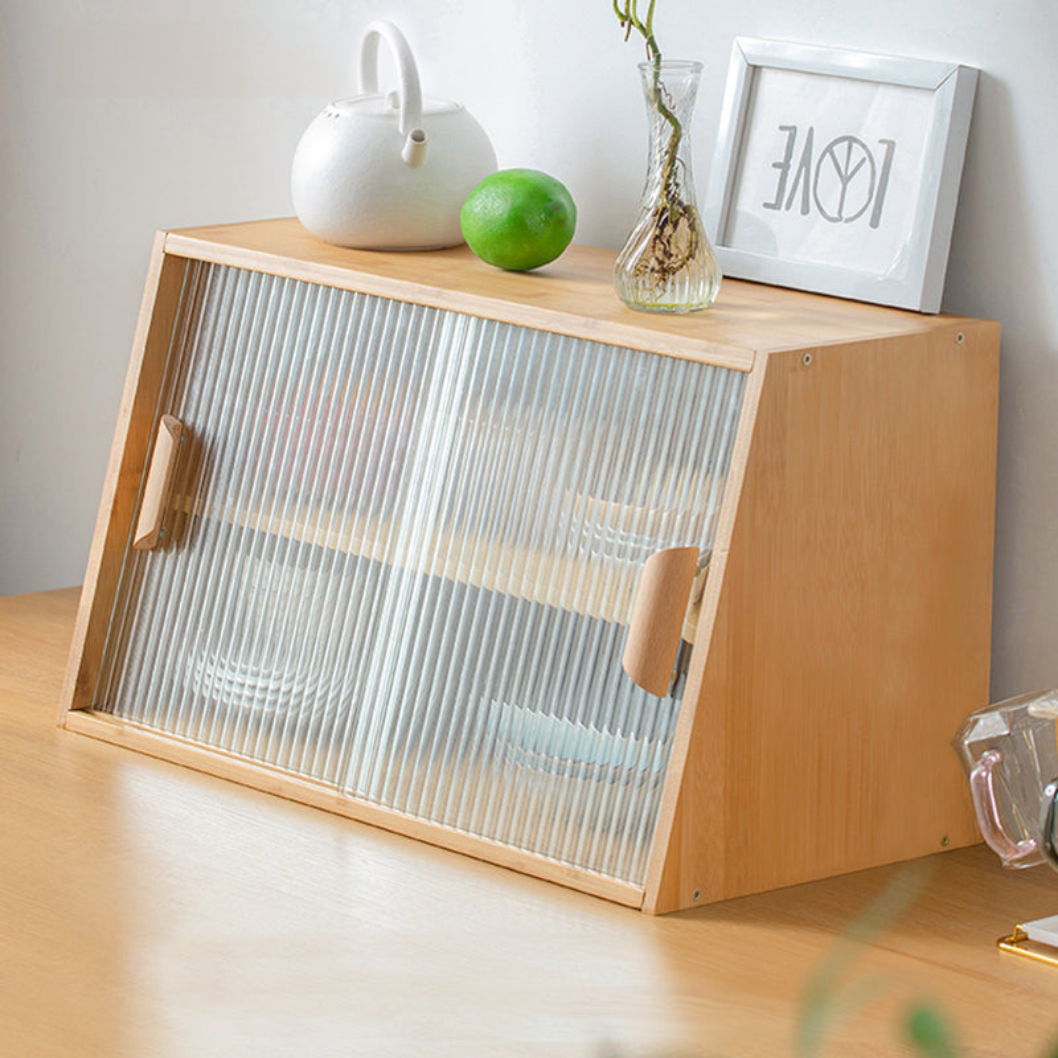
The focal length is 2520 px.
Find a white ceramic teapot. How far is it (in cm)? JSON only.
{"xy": [389, 162], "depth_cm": 144.9}
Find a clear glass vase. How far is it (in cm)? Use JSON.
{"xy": [669, 205], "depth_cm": 134.3}
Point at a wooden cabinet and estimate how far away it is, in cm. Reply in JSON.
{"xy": [550, 564], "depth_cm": 133.3}
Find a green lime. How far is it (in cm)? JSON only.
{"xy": [519, 218], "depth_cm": 138.5}
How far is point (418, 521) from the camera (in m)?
1.377
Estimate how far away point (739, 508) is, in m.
1.248
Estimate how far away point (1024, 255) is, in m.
1.359
